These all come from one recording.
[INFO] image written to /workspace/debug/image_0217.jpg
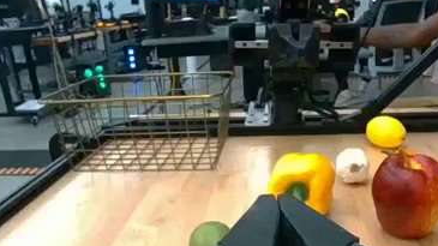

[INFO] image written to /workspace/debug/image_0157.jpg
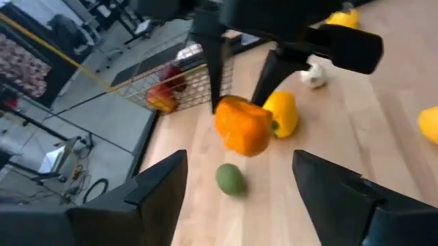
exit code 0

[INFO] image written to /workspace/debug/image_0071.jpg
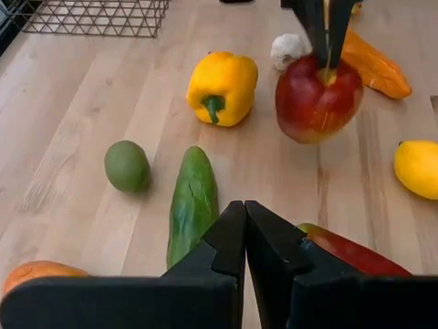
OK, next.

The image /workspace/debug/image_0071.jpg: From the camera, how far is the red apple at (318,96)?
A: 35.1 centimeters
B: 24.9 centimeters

B

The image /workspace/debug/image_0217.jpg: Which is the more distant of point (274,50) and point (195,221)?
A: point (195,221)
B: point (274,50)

B

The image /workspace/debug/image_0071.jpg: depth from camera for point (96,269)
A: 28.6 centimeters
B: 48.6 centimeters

A

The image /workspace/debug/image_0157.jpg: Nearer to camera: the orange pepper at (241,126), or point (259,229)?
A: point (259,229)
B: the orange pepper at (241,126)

B

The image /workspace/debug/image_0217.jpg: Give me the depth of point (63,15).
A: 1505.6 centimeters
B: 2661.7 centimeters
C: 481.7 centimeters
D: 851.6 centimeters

C

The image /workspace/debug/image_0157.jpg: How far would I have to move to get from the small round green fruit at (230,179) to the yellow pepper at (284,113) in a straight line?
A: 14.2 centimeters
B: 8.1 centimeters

A

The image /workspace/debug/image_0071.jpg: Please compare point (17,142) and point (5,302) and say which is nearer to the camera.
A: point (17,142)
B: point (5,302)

B

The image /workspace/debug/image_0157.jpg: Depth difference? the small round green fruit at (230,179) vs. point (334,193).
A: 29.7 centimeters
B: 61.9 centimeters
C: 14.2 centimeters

A

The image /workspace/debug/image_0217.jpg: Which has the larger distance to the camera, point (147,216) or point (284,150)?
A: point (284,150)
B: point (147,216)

A

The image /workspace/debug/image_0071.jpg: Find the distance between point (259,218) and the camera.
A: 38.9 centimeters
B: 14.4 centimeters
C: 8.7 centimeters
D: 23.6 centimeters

C

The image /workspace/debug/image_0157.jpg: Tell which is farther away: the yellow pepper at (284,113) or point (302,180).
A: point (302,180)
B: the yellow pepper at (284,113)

B

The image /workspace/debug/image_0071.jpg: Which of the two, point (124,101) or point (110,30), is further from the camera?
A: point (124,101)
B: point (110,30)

B

